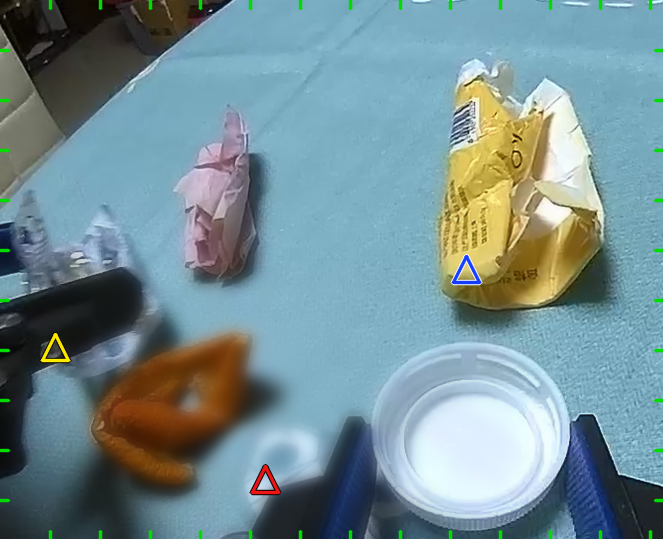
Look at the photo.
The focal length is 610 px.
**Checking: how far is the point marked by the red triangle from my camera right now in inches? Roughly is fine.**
about 5 inches

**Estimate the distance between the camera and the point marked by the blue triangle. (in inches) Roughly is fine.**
about 5 inches

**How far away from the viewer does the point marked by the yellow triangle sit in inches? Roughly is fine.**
about 5 inches

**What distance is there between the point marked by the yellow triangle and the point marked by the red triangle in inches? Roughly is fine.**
about 2 inches

